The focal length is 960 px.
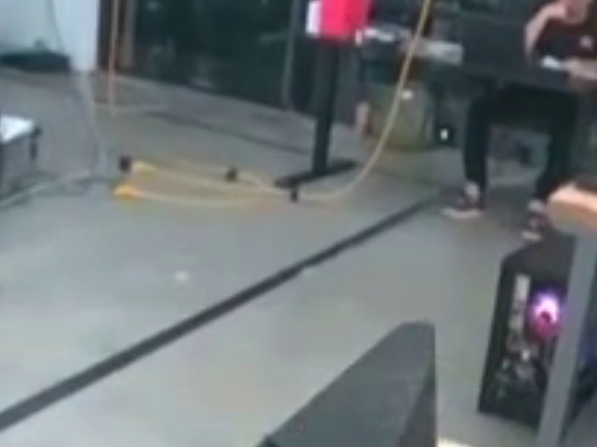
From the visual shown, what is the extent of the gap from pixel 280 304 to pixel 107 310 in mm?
610

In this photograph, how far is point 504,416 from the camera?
9.235 feet

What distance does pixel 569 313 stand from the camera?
210.7 cm

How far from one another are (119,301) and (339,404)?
3.529m

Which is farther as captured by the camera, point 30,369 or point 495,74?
point 495,74

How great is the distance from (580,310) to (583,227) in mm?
201

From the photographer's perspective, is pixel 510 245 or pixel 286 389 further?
pixel 510 245

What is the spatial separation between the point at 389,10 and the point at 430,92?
528 mm

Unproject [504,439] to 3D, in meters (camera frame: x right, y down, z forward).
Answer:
(0.596, 0.622, 2.699)

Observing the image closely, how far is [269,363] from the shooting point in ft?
10.334

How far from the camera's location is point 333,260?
410.8cm

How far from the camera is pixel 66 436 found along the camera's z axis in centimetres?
266.1

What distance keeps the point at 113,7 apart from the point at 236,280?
3.077m

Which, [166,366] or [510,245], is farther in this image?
[510,245]

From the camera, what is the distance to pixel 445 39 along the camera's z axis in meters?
4.888

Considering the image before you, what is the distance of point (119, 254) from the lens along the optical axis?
13.116ft

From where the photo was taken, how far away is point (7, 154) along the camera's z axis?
4.666m

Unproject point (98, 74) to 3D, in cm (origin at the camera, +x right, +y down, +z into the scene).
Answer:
(-123.9, -95.0, 631.5)

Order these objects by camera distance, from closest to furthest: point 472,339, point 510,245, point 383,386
point 383,386 → point 472,339 → point 510,245

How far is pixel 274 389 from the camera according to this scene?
297.1 centimetres

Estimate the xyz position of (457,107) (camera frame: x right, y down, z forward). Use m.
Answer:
(0.909, -0.659, 5.328)

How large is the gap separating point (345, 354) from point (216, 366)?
0.440m

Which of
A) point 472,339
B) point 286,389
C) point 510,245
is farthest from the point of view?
point 510,245
